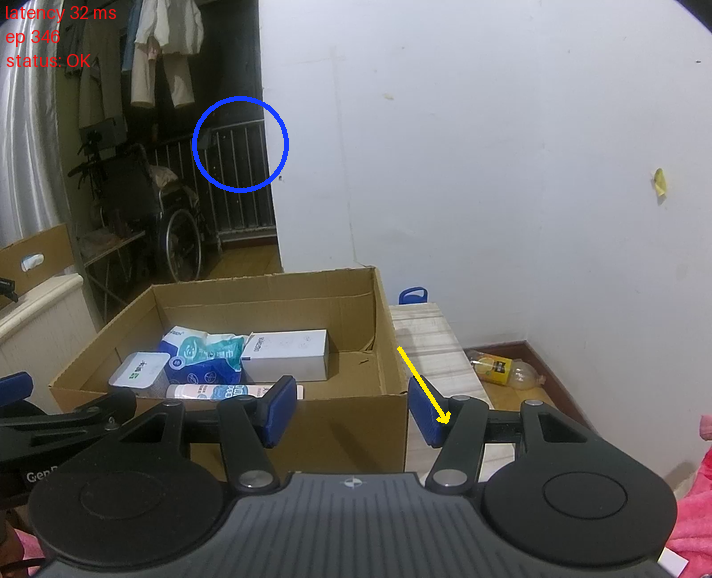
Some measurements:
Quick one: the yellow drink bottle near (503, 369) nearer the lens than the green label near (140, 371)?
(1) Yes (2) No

(2)

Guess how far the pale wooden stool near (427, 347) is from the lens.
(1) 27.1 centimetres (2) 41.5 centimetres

(2)

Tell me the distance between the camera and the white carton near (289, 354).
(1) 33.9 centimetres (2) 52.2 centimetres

(1)

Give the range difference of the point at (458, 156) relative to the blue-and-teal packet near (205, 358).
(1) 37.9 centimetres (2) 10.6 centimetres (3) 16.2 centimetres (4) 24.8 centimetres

(1)

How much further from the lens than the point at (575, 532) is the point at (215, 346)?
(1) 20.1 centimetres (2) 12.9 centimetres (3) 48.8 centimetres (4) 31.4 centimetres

(4)

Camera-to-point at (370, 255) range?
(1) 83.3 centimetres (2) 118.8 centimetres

(1)

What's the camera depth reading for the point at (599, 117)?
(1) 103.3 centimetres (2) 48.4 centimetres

(2)

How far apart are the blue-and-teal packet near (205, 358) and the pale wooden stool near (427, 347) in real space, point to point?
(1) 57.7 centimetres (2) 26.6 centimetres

(2)

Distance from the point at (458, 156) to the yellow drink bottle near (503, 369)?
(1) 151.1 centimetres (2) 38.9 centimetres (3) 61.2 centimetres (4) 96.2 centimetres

(3)

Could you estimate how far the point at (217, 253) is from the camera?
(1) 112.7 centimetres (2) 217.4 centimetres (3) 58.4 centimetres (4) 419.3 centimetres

(2)

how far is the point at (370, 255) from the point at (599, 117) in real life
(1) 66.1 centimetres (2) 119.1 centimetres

(1)

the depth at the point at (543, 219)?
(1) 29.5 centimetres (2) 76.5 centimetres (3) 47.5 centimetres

(2)

